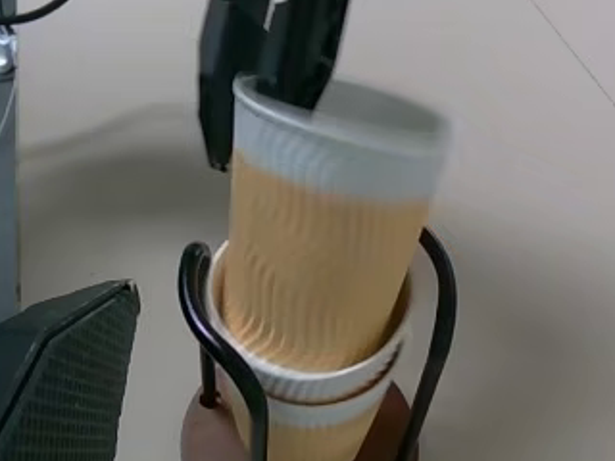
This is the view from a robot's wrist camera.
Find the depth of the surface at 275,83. 23.8 cm
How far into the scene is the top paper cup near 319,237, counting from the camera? 21.8 cm
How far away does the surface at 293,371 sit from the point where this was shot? 24.6 cm
